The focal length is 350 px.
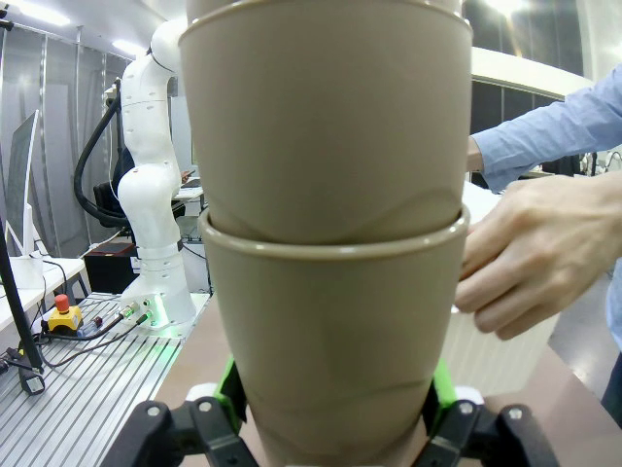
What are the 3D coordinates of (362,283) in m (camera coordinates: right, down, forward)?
(0.009, 0.008, 0.070)

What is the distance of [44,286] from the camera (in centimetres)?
73.0

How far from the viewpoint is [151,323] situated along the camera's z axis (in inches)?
29.89

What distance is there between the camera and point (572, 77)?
516.8 centimetres

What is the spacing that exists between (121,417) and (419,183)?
643 mm

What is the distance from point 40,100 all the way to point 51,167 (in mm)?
700

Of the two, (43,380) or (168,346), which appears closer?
(43,380)

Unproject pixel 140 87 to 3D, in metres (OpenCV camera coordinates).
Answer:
(-0.371, -0.327, 0.626)

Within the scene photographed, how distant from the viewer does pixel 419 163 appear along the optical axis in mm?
66

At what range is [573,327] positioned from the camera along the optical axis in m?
1.98

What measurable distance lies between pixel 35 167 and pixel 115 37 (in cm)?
195.2

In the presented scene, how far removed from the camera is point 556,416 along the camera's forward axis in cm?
32.3

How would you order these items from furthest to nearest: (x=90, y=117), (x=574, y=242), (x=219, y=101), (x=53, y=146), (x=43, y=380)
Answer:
(x=90, y=117) → (x=53, y=146) → (x=43, y=380) → (x=574, y=242) → (x=219, y=101)

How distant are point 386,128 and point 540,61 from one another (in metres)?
7.26

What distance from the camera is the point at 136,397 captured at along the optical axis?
1.812 feet

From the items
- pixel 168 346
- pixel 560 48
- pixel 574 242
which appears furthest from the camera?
pixel 560 48

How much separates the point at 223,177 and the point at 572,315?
2885 mm

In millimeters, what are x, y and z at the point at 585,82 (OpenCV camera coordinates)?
(5527, -3295, 5149)

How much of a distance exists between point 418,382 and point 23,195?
979 millimetres

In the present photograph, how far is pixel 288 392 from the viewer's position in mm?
88

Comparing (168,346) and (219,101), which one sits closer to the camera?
(219,101)

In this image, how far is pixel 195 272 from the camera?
2.38 metres

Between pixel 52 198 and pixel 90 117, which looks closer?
pixel 52 198
